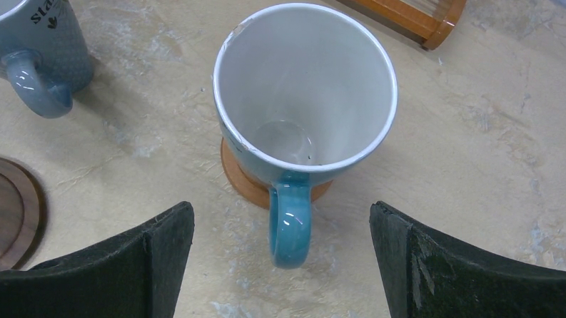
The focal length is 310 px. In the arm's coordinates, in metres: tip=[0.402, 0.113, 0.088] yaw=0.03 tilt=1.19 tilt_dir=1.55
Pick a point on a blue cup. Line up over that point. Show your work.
Blue cup: at (32, 50)
Where the gripper would land: (281, 207)
Offset right in the image ≈ -0.136 m
Offset up in the image ≈ 0.085 m
Image right, in the arm's axes = (cos(yaw), sin(yaw)) = (cos(0.03), sin(0.03)) = (1.000, 0.030)
Image up, in the arm's axes = (-sin(yaw), cos(yaw)) = (-0.030, 1.000)
Move = offset right * image right + offset up * image up = -0.136 * (1.000, 0.030) + 0.085 * (-0.030, 1.000) = (-0.139, 0.081) m
Target = tip + move = (0.402, 0.113) + (-0.139, 0.081) = (0.263, 0.194) m
Length of the move = sqrt((-0.139)^2 + 0.081^2) = 0.161 m
Lined up before moving (within 0.02 m)? 0.161 >= 0.02, so no
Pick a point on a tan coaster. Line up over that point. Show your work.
Tan coaster: at (248, 187)
Where the gripper would land: (281, 207)
Offset right in the image ≈ -0.016 m
Offset up in the image ≈ 0.028 m
Image right, in the arm's axes = (cos(yaw), sin(yaw)) = (cos(0.03), sin(0.03)) = (1.000, 0.030)
Image up, in the arm's axes = (-sin(yaw), cos(yaw)) = (-0.030, 1.000)
Move = offset right * image right + offset up * image up = -0.016 * (1.000, 0.030) + 0.028 * (-0.030, 1.000) = (-0.017, 0.028) m
Target = tip + move = (0.402, 0.113) + (-0.017, 0.028) = (0.385, 0.141) m
Length of the move = sqrt((-0.017)^2 + 0.028^2) = 0.033 m
Lined up before moving (within 0.02 m)? 0.033 >= 0.02, so no
